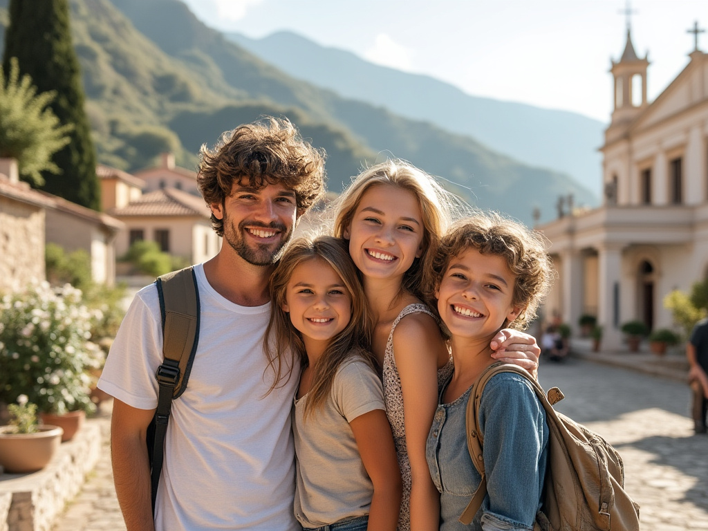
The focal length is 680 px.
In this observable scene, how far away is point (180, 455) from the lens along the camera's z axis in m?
2.36

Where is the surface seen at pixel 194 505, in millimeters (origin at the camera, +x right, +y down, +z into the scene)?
(-539, 813, 2314)

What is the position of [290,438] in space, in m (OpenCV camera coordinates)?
(-0.23, 0.63, 2.51)

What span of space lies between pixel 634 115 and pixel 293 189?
109ft

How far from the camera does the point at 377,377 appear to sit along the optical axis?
2.37 metres

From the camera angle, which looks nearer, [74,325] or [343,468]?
[343,468]

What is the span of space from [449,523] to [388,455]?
0.94 feet

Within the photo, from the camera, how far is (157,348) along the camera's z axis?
2289 mm

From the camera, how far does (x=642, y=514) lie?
6.05 m

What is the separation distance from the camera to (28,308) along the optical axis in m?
6.93

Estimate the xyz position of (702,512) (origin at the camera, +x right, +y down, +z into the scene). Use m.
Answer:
(3.15, 2.24, 6.19)

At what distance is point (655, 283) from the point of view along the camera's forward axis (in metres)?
27.8

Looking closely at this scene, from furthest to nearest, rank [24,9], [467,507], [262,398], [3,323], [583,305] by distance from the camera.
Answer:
1. [583,305]
2. [24,9]
3. [3,323]
4. [262,398]
5. [467,507]

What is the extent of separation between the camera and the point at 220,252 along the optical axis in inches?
105

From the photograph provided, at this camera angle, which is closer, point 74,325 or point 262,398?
point 262,398

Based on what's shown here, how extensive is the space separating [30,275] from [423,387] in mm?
11034

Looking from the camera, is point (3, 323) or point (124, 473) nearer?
point (124, 473)

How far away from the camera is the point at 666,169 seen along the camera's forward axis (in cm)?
2819

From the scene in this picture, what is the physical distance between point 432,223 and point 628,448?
7532mm

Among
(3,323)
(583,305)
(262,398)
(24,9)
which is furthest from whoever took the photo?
(583,305)

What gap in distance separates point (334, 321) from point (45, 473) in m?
4.08

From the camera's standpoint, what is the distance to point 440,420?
87.3 inches

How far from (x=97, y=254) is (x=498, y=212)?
71.5ft
